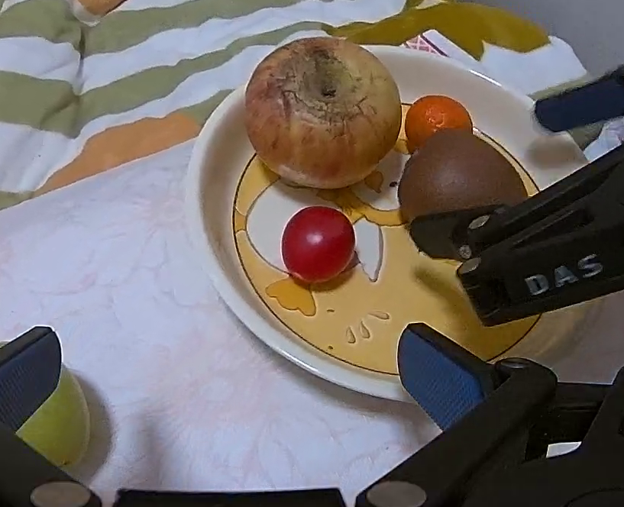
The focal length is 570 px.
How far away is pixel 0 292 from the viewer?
239mm

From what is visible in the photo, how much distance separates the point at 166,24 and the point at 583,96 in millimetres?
577

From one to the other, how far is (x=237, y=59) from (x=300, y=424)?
1.445 ft

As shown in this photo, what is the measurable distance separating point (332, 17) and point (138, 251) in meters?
0.516

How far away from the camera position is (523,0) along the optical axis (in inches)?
30.93

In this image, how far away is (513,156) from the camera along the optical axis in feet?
0.986

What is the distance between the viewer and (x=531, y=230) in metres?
0.160

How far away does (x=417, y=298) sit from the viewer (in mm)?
252

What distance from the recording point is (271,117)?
0.782 feet

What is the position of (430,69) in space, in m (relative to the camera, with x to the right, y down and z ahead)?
(0.068, -0.101, 0.305)

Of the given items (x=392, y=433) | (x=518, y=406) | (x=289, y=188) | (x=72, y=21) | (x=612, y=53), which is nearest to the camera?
(x=518, y=406)

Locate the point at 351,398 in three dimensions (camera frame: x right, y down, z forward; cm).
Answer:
(1.7, 5.9, 22.9)

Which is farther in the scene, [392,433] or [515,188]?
[515,188]

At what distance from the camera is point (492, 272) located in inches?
6.40

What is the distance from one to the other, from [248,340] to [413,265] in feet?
0.271

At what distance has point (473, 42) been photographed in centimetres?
50.5

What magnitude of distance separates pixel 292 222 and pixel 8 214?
0.162 meters

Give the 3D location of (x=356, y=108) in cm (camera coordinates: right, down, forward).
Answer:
(2.0, -6.1, 23.8)

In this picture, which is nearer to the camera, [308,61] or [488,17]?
[308,61]

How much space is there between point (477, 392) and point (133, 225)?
0.664 ft

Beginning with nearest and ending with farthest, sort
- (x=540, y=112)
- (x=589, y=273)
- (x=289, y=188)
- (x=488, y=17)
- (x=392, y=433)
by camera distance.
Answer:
(x=589, y=273) → (x=392, y=433) → (x=540, y=112) → (x=289, y=188) → (x=488, y=17)

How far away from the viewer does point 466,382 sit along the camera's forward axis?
0.114 metres

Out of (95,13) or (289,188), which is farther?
(95,13)
